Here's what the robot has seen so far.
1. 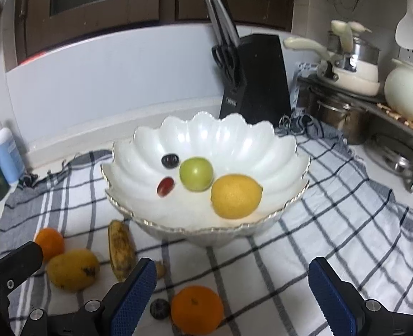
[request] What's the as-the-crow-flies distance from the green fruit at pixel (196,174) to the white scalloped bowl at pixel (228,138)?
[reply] My estimate is 12.4 cm.
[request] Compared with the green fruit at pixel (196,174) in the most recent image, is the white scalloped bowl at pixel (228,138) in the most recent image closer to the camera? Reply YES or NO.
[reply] NO.
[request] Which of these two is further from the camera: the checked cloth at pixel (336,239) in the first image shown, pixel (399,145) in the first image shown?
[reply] Farther: pixel (399,145) in the first image shown
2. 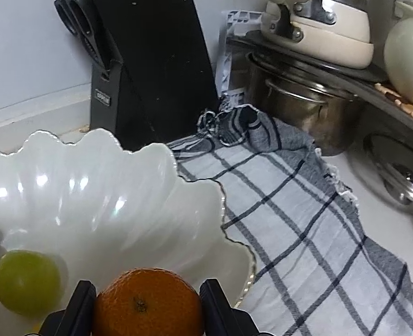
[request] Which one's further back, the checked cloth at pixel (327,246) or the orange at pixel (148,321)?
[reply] The checked cloth is the farther one.
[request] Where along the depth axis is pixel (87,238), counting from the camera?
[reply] Pixel (87,238) sits about 22.2 cm away.
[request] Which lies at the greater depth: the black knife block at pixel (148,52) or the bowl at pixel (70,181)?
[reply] The black knife block, by depth.
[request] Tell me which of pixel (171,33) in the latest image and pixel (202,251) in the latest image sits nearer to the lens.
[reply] Should be pixel (202,251) in the latest image.
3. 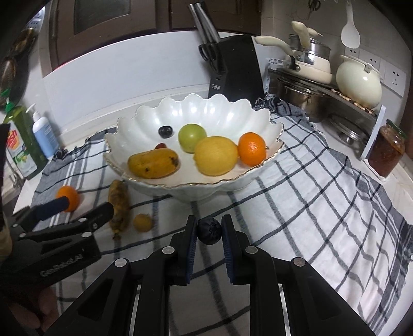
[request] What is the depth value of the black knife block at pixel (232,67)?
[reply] Looks like 33.1 cm.
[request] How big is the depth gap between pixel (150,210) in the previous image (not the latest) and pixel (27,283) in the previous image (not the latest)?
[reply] The gap is 8.7 cm.
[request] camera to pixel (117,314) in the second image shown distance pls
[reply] 8.6 cm, roughly.
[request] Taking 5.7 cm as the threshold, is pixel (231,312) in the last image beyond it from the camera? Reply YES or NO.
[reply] YES.
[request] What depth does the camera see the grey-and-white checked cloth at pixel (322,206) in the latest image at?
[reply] It's about 19.6 cm away.
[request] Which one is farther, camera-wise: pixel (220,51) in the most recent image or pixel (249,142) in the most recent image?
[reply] Pixel (220,51) in the most recent image is more distant.
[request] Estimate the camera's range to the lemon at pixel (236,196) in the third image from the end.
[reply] Around 25.3 cm.
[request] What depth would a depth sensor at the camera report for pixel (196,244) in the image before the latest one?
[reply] I'd say 19.4 cm.
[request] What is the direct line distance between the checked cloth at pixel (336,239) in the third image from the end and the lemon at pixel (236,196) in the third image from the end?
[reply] About 15.1 cm apart.
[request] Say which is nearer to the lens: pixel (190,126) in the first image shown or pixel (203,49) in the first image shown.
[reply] Going with pixel (190,126) in the first image shown.
